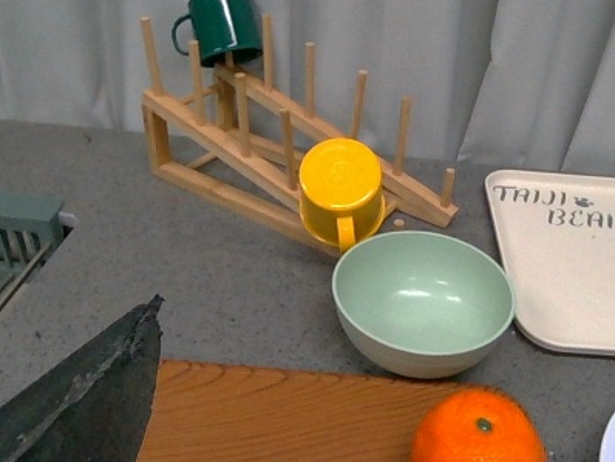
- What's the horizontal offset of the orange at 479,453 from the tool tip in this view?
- It comes to 2 inches to the right.
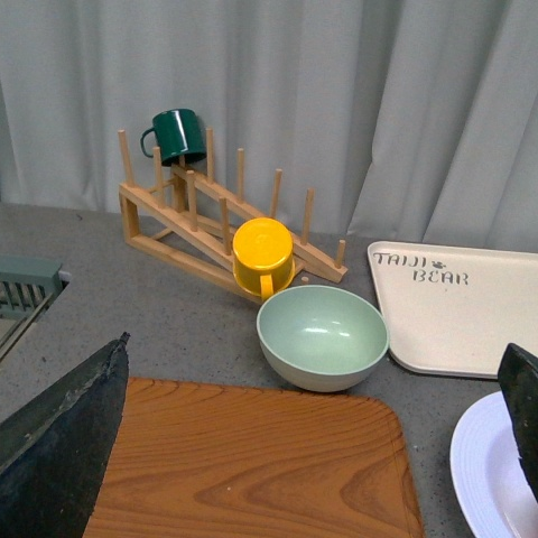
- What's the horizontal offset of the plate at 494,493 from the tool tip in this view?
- It comes to 7 inches to the right.
